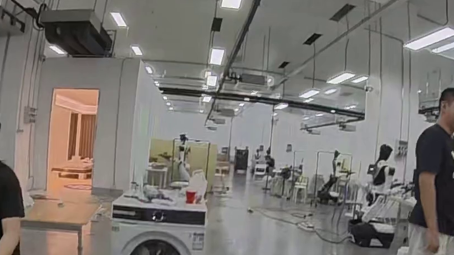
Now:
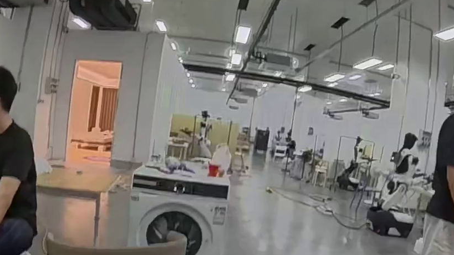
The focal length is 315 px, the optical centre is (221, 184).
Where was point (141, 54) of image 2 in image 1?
[117, 80]
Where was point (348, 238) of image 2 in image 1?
[332, 252]
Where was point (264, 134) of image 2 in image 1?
[244, 153]
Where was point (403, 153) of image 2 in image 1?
[380, 165]
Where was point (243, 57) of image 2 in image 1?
[218, 78]
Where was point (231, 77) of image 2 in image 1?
[208, 99]
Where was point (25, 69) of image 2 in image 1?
[3, 98]
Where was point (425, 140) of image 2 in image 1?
[401, 150]
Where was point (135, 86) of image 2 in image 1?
[113, 112]
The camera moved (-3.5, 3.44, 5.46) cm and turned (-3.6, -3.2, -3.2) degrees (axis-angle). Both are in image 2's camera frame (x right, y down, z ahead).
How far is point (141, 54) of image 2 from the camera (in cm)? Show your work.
In image 1: (117, 80)
Lens distortion: too large to triangulate
Estimated depth ≈ 625.7 cm
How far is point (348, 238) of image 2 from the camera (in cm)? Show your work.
In image 1: (332, 252)
Lens distortion: too large to triangulate
Estimated depth ≈ 401.6 cm
